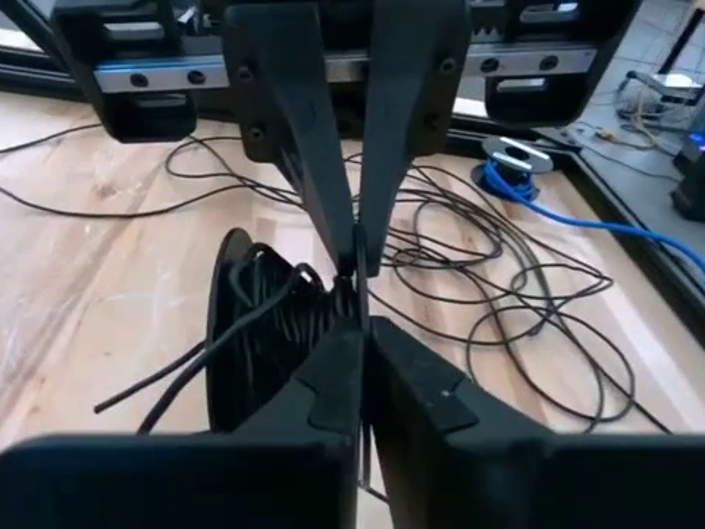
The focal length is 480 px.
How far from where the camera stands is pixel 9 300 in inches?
10.02

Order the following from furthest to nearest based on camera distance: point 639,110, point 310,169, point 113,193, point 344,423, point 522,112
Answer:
point 639,110
point 113,193
point 522,112
point 310,169
point 344,423

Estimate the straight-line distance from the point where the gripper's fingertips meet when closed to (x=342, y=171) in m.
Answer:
0.05

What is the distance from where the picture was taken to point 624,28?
0.524 ft

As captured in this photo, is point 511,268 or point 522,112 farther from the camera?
point 511,268

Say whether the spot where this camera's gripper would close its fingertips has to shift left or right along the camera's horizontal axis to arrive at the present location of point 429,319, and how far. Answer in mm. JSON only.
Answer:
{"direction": "right", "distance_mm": 47}

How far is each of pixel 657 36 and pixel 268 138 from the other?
16.922ft

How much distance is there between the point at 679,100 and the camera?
340.6cm

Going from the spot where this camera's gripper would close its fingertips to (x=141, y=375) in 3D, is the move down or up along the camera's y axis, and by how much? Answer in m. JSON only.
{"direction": "down", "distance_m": 0.040}

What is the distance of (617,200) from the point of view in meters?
0.46

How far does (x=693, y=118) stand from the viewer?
305.3 centimetres

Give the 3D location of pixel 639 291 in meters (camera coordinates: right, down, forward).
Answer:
(0.219, 0.021, 0.377)

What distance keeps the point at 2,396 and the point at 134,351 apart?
6.2 centimetres

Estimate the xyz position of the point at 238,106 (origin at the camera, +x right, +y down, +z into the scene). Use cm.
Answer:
(-3.8, -5.3, 15.4)

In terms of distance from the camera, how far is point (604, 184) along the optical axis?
482 mm

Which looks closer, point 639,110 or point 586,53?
point 586,53

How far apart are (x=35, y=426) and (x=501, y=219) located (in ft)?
1.21

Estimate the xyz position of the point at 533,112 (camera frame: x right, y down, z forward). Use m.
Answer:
(0.071, -0.060, 0.190)

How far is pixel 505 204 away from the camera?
44.8 cm

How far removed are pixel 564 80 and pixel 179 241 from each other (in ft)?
0.82

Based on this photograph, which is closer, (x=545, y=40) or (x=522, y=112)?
(x=545, y=40)

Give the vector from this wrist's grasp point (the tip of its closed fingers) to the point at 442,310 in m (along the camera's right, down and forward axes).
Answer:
(0.057, 0.013, 0.209)

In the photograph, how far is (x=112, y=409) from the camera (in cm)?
21.9

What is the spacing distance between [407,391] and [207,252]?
10.66 inches

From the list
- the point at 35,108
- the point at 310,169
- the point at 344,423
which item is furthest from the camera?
the point at 35,108

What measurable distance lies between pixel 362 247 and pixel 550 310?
255mm

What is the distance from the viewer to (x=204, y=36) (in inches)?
6.34
